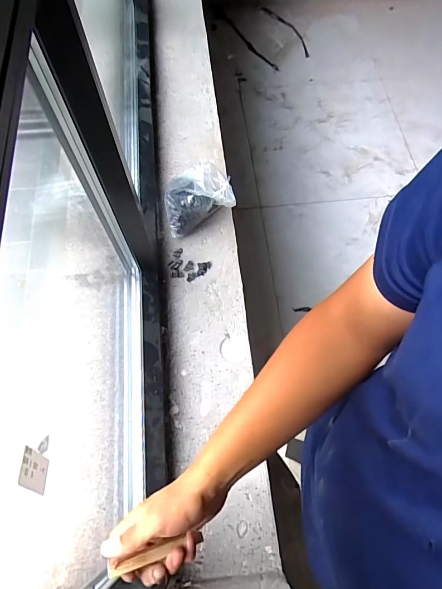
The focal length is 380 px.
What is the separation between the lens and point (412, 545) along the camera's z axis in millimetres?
230

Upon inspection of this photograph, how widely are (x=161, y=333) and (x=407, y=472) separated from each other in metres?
0.69

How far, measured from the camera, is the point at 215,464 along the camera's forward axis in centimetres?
40.9

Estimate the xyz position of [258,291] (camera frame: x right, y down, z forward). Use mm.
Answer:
(161, -14, 1602)

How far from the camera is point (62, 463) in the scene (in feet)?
2.66

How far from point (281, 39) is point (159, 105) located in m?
1.54

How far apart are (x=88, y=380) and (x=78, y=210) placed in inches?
17.45

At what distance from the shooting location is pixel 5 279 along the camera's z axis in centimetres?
210.9

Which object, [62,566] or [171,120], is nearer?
[62,566]

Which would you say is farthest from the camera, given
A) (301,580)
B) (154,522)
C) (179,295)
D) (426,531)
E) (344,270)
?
(344,270)

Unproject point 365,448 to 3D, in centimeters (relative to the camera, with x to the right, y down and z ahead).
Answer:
(11.5, 12.3, 29.8)

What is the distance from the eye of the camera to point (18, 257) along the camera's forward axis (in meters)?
2.11

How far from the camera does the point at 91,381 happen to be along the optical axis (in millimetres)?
853

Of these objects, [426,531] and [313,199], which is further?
[313,199]

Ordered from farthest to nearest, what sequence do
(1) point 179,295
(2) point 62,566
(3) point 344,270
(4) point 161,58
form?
(3) point 344,270, (4) point 161,58, (1) point 179,295, (2) point 62,566

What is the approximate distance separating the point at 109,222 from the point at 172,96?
29.61 inches

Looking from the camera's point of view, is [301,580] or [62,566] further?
[301,580]

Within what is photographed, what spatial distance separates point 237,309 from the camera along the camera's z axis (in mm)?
916

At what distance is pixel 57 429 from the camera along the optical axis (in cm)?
85.8

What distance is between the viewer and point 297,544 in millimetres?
1174

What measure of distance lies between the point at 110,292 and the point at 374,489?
785 millimetres

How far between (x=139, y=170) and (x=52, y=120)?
54.0cm

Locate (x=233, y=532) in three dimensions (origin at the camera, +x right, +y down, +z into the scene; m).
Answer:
(0.025, 0.463, 0.723)
